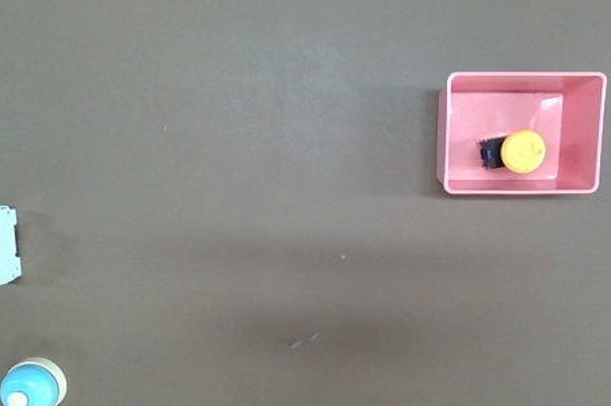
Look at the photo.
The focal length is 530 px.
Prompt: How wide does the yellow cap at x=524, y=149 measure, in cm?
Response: 3.9 centimeters

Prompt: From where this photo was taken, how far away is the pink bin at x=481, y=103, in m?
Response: 0.537 meters

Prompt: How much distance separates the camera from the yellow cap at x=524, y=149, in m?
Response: 0.467 meters

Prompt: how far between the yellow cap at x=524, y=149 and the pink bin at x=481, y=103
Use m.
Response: 0.095 meters

